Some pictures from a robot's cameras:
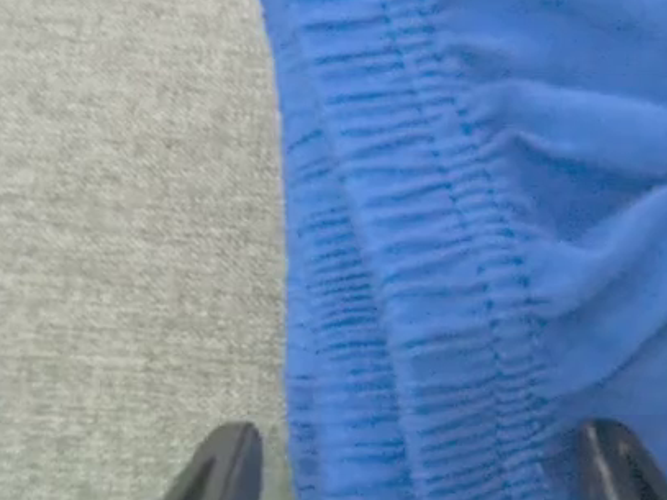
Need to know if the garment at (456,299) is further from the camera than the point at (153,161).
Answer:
No
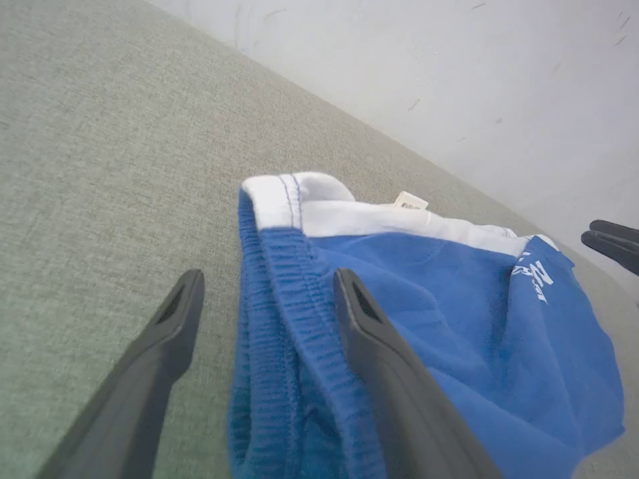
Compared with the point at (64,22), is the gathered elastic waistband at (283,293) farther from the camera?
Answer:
No
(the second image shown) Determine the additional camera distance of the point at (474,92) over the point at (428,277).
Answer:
28.2 cm
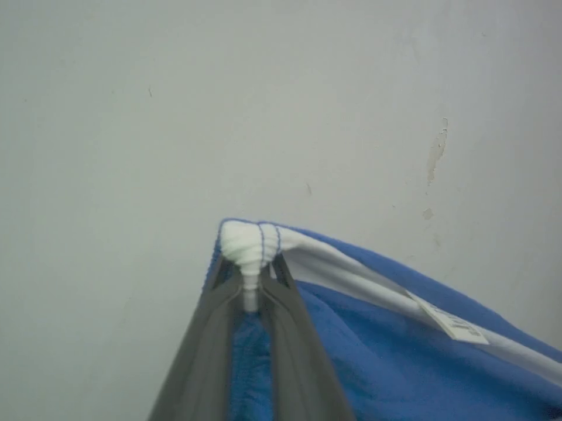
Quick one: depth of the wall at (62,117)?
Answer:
25.4 cm
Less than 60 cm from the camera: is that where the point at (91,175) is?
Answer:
Yes
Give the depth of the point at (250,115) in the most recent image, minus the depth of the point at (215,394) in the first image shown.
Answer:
20.0 cm
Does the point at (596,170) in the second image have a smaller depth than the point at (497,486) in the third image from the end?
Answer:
No
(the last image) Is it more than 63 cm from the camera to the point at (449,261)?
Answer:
No
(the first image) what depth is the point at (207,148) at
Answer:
14.7 cm
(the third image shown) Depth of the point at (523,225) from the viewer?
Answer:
49.1 cm
